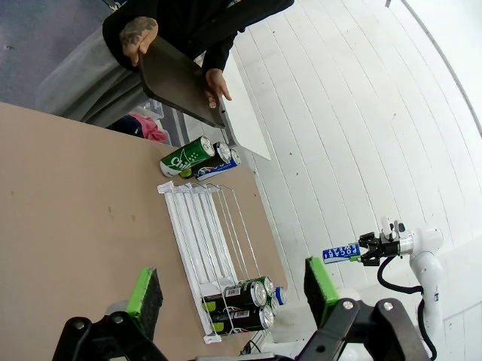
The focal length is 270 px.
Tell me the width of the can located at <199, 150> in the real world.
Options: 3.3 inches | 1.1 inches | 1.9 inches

1.9 inches

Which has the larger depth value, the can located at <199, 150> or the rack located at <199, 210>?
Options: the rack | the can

the rack

